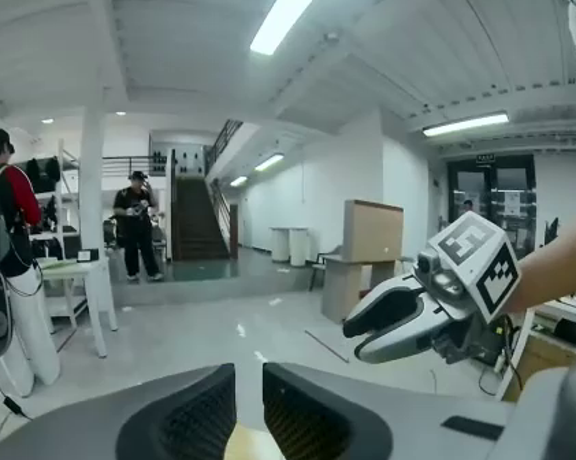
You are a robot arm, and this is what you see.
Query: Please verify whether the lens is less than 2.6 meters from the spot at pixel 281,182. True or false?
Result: false
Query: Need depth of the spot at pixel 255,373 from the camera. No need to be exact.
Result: approx. 1.3 meters
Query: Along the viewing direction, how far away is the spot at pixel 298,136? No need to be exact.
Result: approx. 4.1 meters
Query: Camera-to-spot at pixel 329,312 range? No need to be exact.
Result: approx. 2.4 meters
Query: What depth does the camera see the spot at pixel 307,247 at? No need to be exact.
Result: approx. 4.2 meters
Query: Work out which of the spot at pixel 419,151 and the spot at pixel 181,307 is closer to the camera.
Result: the spot at pixel 181,307
